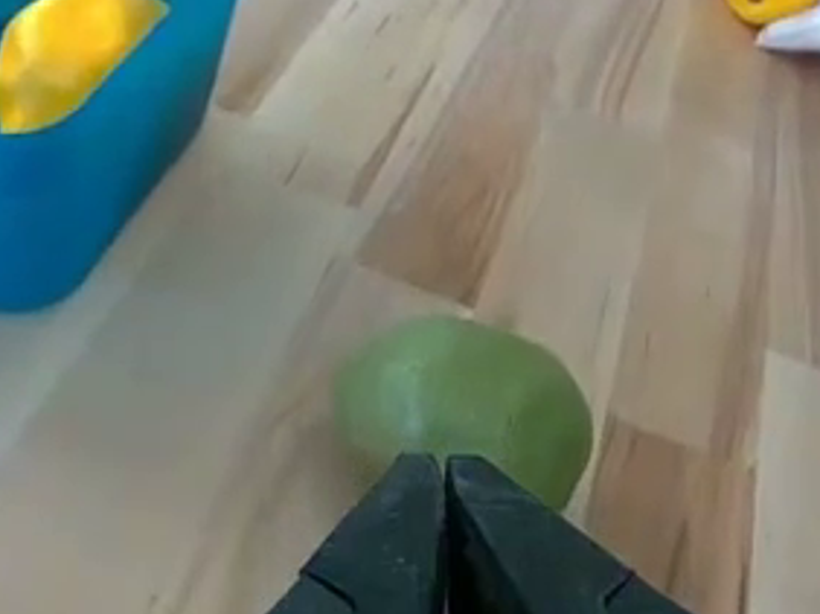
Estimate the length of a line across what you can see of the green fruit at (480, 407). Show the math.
Actual size: about 5.9 cm
Endpoints: (339, 378), (592, 430)
Size in the image = sqrt((592 - 339)^2 + (430 - 378)^2) = 258 px
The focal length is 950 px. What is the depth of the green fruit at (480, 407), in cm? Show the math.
Depth = focal length * actual size / size in the image = 950 * 5.9 / 258 = 21.7 cm
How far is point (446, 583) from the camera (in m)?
0.085
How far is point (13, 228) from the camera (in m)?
0.212
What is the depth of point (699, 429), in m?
0.263
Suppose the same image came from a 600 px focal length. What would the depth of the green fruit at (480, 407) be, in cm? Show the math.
Depth = focal length * actual size / size in the image = 600 * 5.9 / 258 = 13.7 cm
